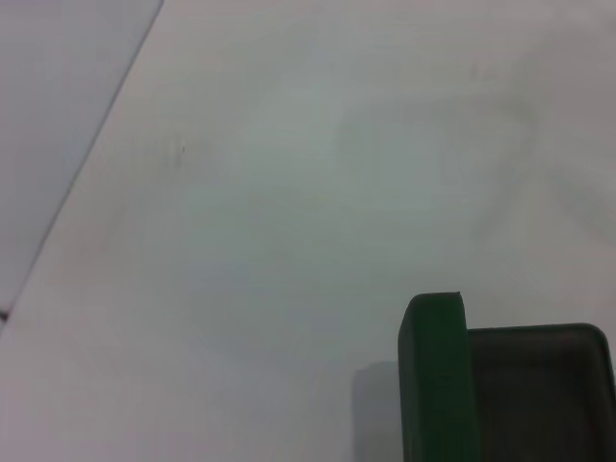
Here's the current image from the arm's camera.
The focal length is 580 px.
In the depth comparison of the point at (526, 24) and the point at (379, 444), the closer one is the point at (379, 444).
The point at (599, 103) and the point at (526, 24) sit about 68 mm from each other.
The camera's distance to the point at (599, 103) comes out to 330 mm.
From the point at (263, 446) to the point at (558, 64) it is 274 mm.
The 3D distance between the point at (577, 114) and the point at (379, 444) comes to 211 mm.
